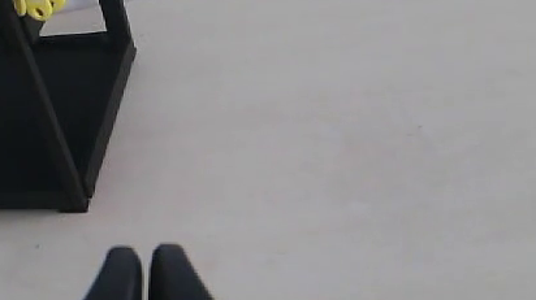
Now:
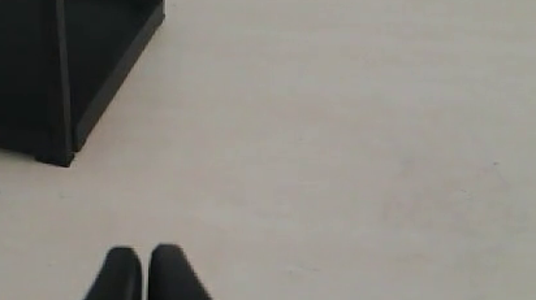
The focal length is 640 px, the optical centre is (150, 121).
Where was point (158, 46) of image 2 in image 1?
[136, 80]
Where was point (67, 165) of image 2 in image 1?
[85, 210]
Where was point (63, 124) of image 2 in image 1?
[73, 182]
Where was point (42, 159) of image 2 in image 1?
[64, 210]
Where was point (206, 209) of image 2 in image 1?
[198, 223]
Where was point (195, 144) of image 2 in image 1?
[181, 167]
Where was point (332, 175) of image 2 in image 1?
[292, 169]
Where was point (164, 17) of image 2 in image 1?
[136, 50]
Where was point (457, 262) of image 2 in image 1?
[394, 222]
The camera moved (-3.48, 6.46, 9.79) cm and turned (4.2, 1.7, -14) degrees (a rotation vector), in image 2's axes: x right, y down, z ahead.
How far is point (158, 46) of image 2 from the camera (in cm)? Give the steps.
Same point in image 1: (136, 80)
Lens distortion: small
With the camera's turn undone = (136, 80) rotated by (-4.2, -1.7, 14) degrees = (122, 122)
Shift in y = 122 − 46 = 76 px
Pixels from centre = 122 − 121 = 1 px
Depth = (focal length × move down − pixels from centre × move ahead) / shift = (640 × 6.46 − 1 × 9.79) / 76 = (4134.4 − 9.79) / 76 = 4124.61 / 76 = 54.3 cm
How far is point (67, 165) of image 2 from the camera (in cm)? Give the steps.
Same point in image 1: (85, 210)
Lens distortion: small
With the camera's turn undone = (85, 210) rotated by (-4.2, -1.7, 14) degrees = (39, 237)
Shift in y = 237 − 165 = 72 px
Pixels from centre = 237 − 121 = 116 px
Depth = (focal length × move down − pixels from centre × move ahead) / shift = (640 × 6.46 − 116 × 9.79) / 72 = (4134.4 − 1135.64) / 72 = 2998.76 / 72 = 41.6 cm
